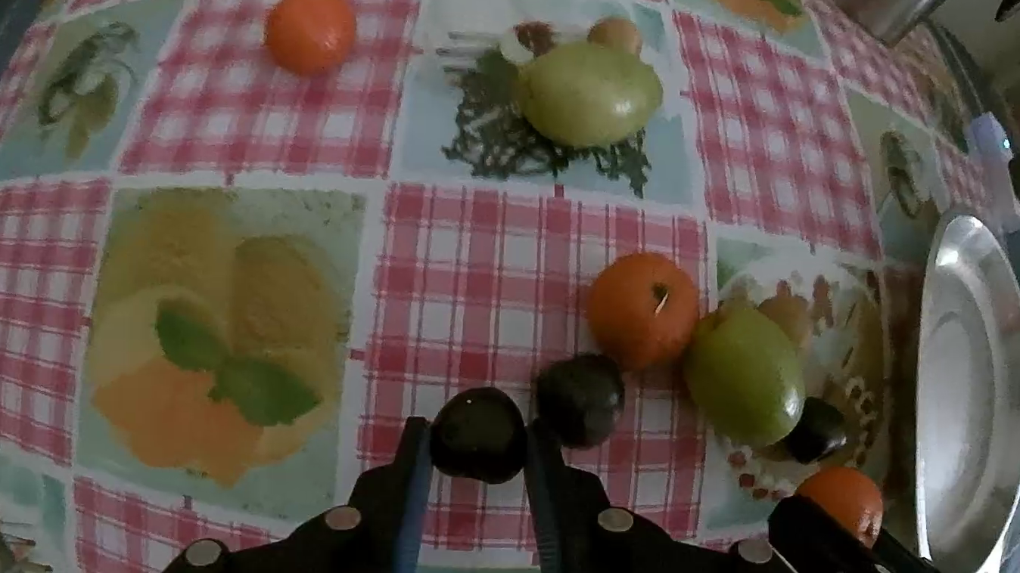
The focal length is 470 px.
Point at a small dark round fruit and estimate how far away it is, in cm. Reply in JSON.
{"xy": [479, 436], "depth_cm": 11.5}
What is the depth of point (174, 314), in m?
0.142
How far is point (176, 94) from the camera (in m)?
0.158
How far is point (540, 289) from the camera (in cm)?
15.5
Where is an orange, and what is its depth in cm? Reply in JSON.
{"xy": [311, 26], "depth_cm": 13.9}
